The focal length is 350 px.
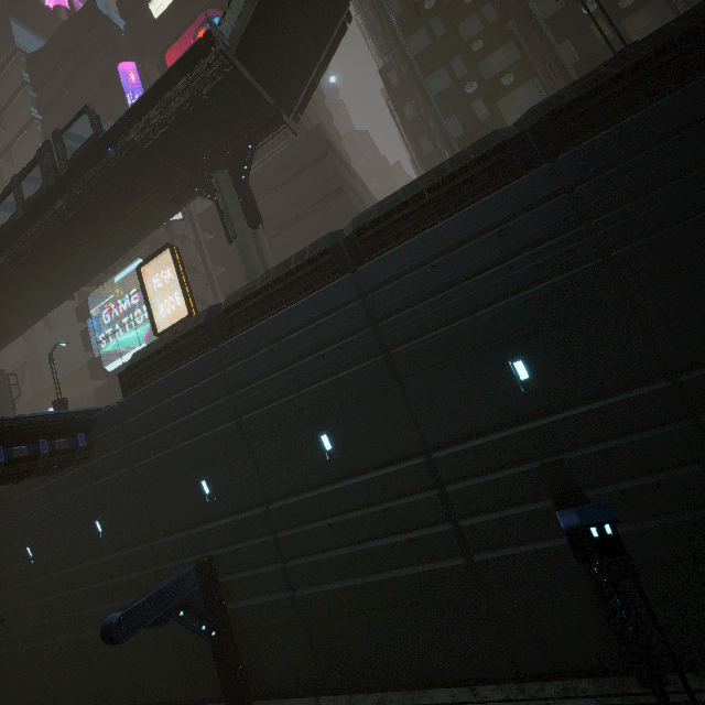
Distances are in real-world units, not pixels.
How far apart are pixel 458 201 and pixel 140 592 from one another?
18.8 metres

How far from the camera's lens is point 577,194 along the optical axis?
28.8 feet

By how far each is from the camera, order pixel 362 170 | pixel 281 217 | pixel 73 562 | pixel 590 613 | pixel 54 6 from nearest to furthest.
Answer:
pixel 590 613
pixel 73 562
pixel 281 217
pixel 54 6
pixel 362 170

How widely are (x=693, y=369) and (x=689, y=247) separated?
2.76m

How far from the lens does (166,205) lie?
20844 mm

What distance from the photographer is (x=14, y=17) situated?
165 feet

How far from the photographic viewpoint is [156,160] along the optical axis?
17.8m

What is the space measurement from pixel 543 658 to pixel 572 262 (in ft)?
32.6

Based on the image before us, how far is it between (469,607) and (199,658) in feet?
34.9

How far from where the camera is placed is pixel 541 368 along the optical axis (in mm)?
9109

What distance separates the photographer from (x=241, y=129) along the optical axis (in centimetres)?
1769

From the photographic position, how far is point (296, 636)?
38.2 feet

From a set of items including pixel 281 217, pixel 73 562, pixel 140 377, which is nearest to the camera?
pixel 140 377

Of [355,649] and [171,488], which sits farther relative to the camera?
[171,488]

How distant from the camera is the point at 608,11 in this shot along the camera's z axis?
17.0 m

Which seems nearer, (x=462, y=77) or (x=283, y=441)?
(x=283, y=441)

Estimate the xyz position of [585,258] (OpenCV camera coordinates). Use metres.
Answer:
(5.71, -2.31, 8.64)

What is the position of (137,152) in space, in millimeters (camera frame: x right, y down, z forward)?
(-10415, -9669, 17047)

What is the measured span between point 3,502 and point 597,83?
3062 cm

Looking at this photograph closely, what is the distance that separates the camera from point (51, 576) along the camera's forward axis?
54.5 ft

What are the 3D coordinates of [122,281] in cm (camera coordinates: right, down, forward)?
(-2027, -627, 3111)

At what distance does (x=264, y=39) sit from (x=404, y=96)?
45.0 feet

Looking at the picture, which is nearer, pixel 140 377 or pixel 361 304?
pixel 361 304
